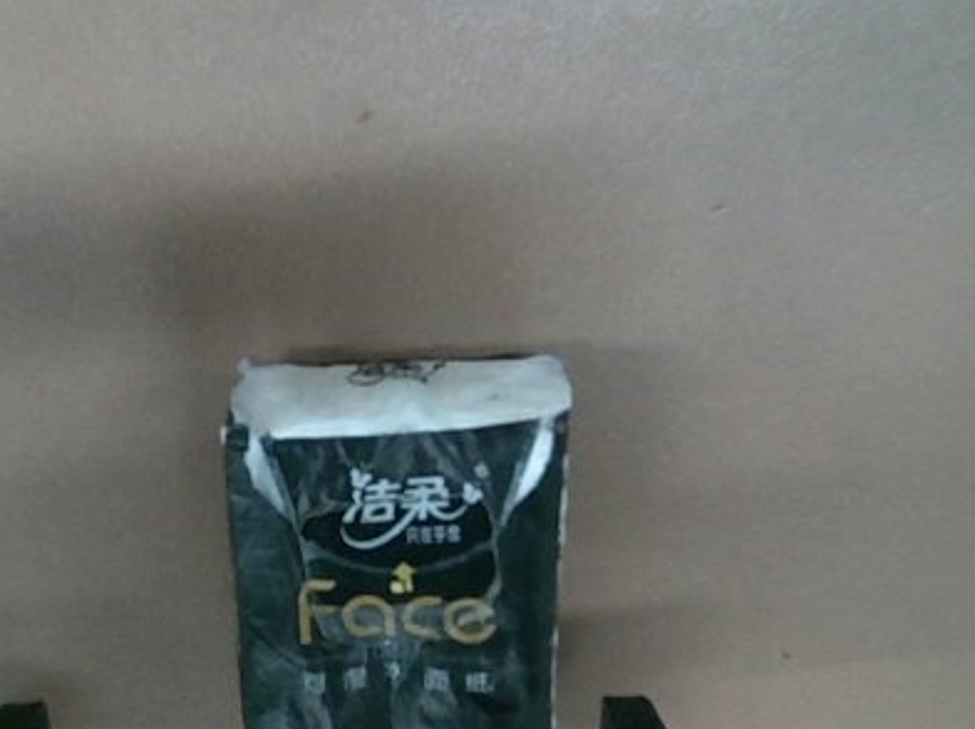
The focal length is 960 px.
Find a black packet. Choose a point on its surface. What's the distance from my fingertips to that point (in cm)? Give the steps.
Where the fingertips would meet: at (327, 720), depth: about 16.4 cm
Black packet: at (398, 489), depth: about 14.1 cm
Forward = object depth - fingertip depth = 14.1 - 16.4 = -2.3 cm
Right of the fingertips: about 1.2 cm
Down from the fingertips: about -4.2 cm
Straight-line distance = sqrt(forward^2 + right^2 + down^2) = sqrt((-2.3)^2 + 1.2^2 + (-4.2)^2) = 4.9 cm
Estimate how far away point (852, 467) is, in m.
0.167
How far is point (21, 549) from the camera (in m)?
0.178
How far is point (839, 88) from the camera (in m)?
0.150
